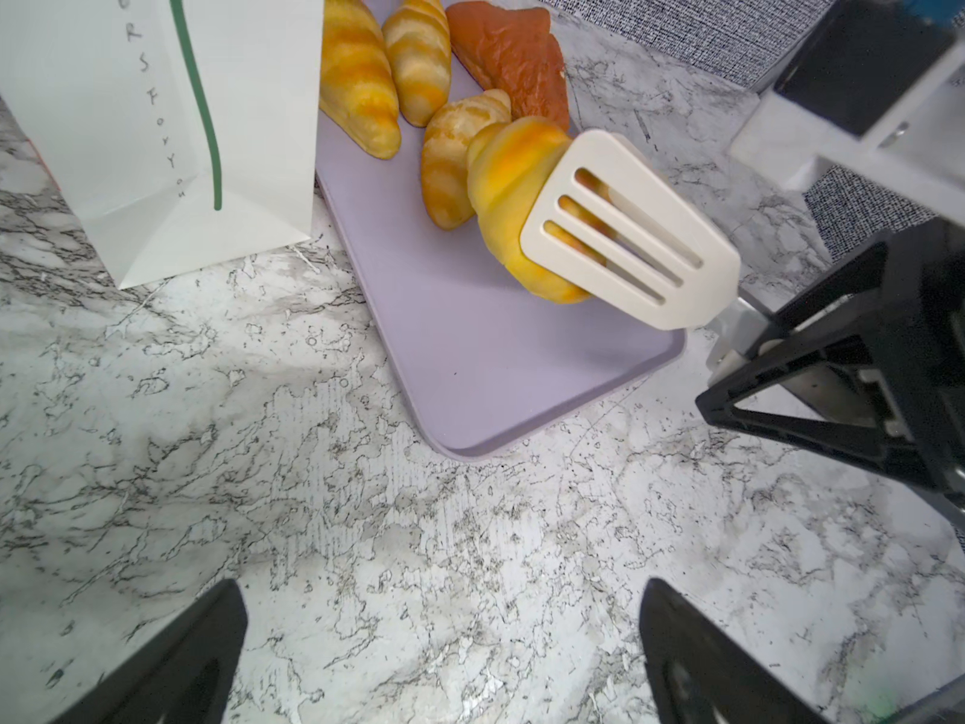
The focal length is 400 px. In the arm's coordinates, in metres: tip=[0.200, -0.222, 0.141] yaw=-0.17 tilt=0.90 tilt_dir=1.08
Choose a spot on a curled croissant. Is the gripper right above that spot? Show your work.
Curled croissant: at (512, 187)
Going straight down, the gripper lands at: (338, 570)
Offset right in the picture: about 0.045 m
Offset up in the picture: about 0.150 m
Picture right, in the arm's axes = (cos(yaw), sin(yaw)) = (cos(-0.17), sin(-0.17)) = (0.986, -0.169)
Picture up, in the arm's axes = (-sin(yaw), cos(yaw)) = (0.169, 0.986)
Move = offset right * picture right + offset up * picture up = 0.045 * (0.986, -0.169) + 0.150 * (0.169, 0.986) = (0.070, 0.140) m
New position = tip + move = (0.200, -0.222) + (0.070, 0.140) = (0.270, -0.082) m
Distance to move = sqrt(0.070^2 + 0.140^2) = 0.157 m
Lined up (within 0.02 m)? 0.157 >= 0.02, so no
